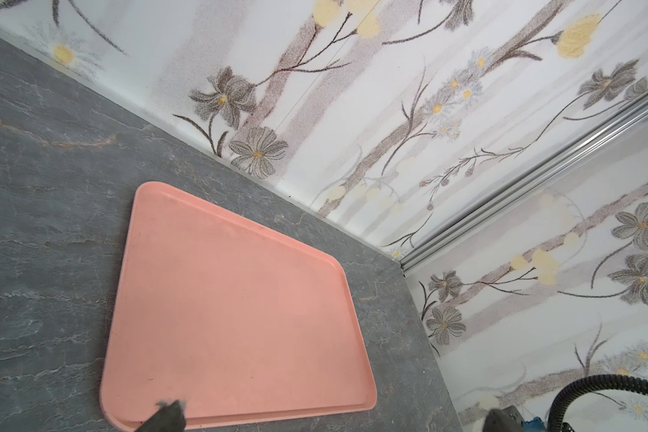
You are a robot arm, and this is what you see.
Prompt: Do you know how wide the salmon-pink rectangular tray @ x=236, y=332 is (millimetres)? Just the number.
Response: 266

